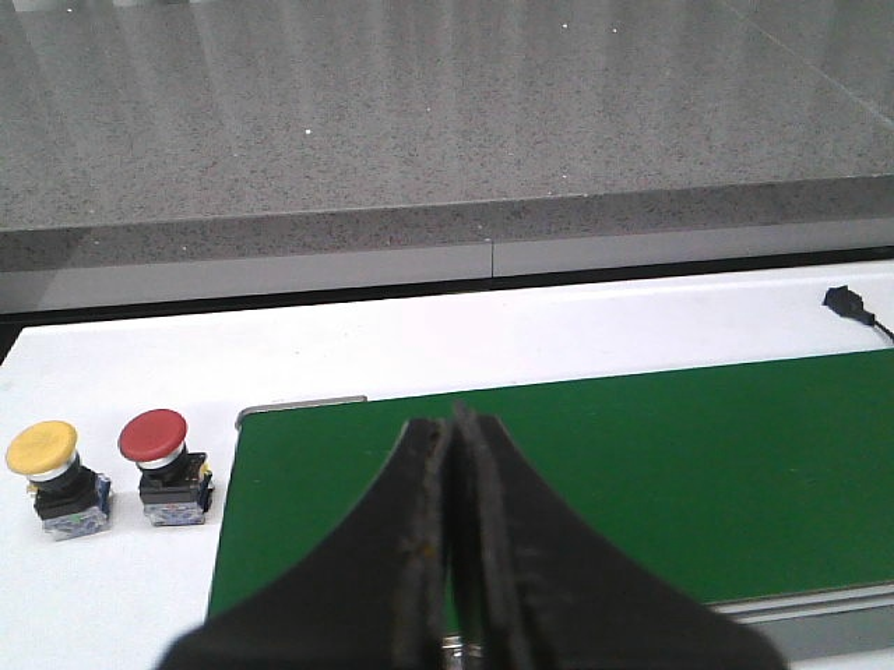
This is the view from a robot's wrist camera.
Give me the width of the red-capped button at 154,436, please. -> Something like 0.038 m.
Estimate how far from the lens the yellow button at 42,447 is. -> Estimated at 0.402 m.
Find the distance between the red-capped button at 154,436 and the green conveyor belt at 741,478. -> Approximately 0.334 m.
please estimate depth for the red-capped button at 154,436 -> 0.407 m or so.
